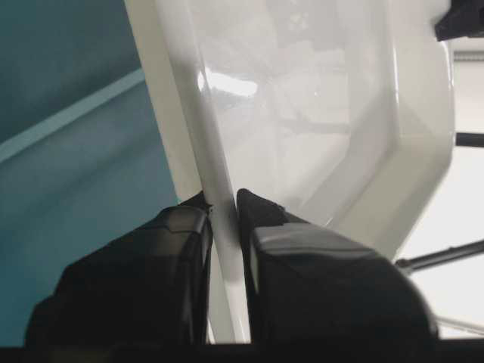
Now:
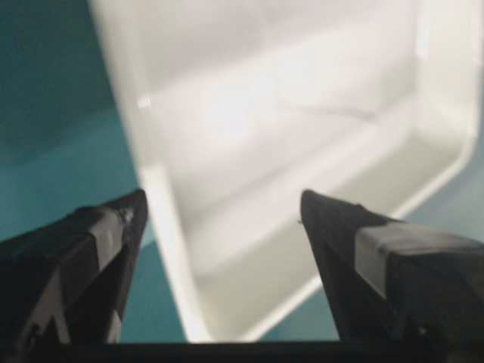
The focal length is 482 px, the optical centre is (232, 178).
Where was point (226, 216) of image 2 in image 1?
out of view
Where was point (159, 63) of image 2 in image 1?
out of view
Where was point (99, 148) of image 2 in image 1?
out of view
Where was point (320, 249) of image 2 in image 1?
on the gripper
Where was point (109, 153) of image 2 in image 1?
out of view
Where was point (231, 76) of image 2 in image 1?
out of view
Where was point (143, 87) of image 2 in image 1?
out of view
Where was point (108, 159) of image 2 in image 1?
out of view
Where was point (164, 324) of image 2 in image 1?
out of view
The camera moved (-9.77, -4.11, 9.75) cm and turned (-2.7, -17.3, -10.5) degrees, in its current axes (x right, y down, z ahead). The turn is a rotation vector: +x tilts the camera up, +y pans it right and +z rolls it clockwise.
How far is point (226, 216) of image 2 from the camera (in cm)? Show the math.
Same point in image 1: out of view, so can't triangulate
Estimated depth ≈ 26.6 cm
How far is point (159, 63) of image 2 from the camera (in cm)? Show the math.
Same point in image 1: out of view, so can't triangulate
Estimated depth ≈ 21.1 cm
